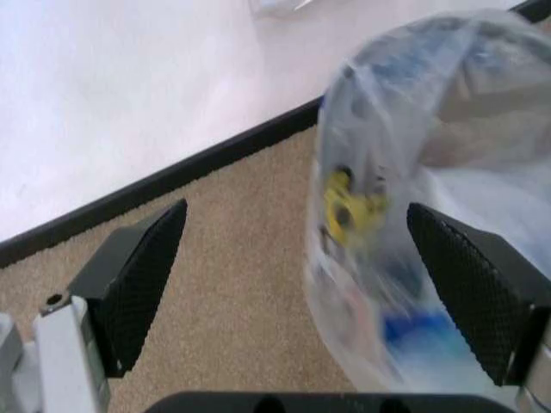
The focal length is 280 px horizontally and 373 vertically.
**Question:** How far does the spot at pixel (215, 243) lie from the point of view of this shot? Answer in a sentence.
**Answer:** The spot at pixel (215, 243) appears at a camera distance of 52.7 centimetres.

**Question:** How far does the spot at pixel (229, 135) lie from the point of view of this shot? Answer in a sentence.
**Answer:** The spot at pixel (229, 135) appears at a camera distance of 55.3 centimetres.

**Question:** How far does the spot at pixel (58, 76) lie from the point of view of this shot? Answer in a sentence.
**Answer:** The spot at pixel (58, 76) appears at a camera distance of 37.4 centimetres.

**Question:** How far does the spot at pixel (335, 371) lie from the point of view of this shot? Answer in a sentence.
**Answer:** The spot at pixel (335, 371) appears at a camera distance of 41.7 centimetres.

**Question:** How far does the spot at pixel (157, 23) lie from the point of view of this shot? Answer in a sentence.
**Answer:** The spot at pixel (157, 23) appears at a camera distance of 37.1 centimetres.

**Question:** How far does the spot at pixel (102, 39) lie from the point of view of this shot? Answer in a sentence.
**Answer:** The spot at pixel (102, 39) appears at a camera distance of 36.1 centimetres.

